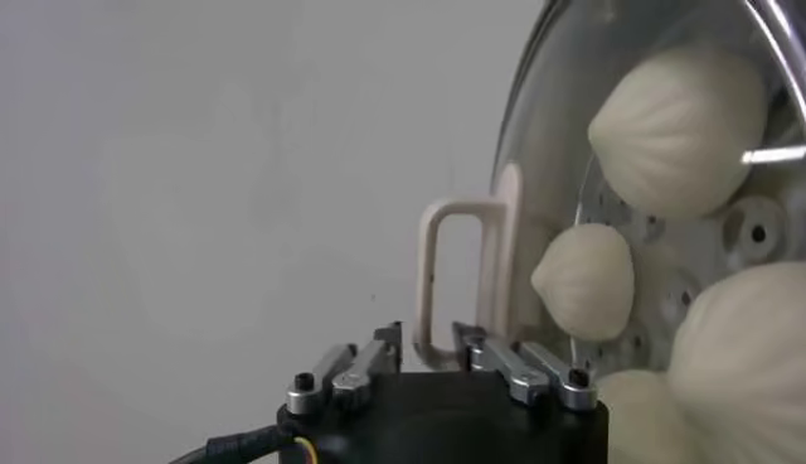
Give me the range from the camera to the steamed baozi at [583, 278]. Round it.
The distance between the lens and the steamed baozi at [583, 278] is 10 inches.

With the gripper opened to 3.1 inches, will the steamed baozi at [583, 278] fit between the fingers? Reply YES or NO.
YES

